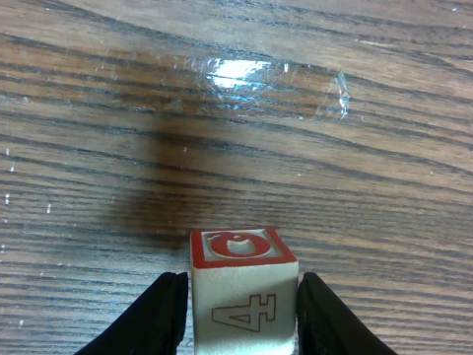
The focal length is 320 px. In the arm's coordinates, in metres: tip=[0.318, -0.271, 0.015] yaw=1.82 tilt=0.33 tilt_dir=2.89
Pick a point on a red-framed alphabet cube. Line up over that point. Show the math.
Red-framed alphabet cube: at (242, 258)
Going straight down, the gripper lands at: (228, 291)
Error right in the picture ~ 0.002 m
Error up in the picture ~ 0.014 m
Picture right, in the arm's axes = (cos(yaw), sin(yaw)) = (cos(1.82), sin(1.82)) = (-0.247, 0.969)
Picture up, in the arm's axes = (-sin(yaw), cos(yaw)) = (-0.969, -0.247)
Move = error right * picture right + error up * picture up = 0.002 * (-0.247, 0.969) + 0.014 * (-0.969, -0.247) = (-0.014, -0.002) m
Goal = tip + move = (0.318, -0.271) + (-0.014, -0.002) = (0.304, -0.273) m
Length of the move = sqrt((-0.014)**2 + (-0.002)**2) = 0.014 m
Lined up before moving (within 0.02 m)? 0.014 < 0.02, so yes
